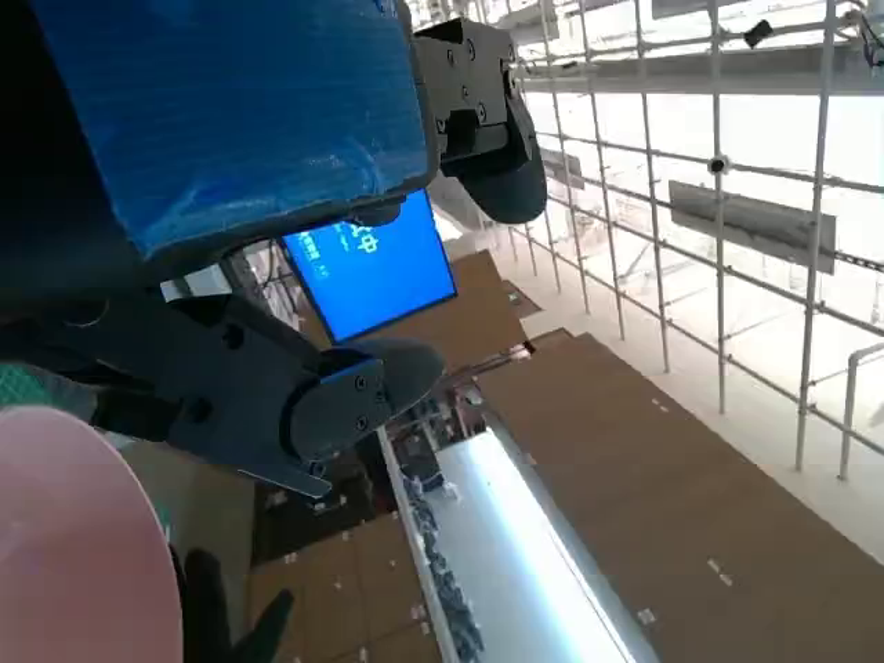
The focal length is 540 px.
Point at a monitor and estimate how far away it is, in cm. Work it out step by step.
Position in the image: (366, 276)
Edges: (307, 291), (441, 245)
Apparent span = sqrt((441 - 307)^2 + (291 - 245)^2) = 142 px
Real span: about 36.6 cm
Distance from the camera = focal length * real span / apparent span = 540 * 36.6 / 142 = 139.2 cm
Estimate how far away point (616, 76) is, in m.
3.66
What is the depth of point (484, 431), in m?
3.58
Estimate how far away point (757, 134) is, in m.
2.81
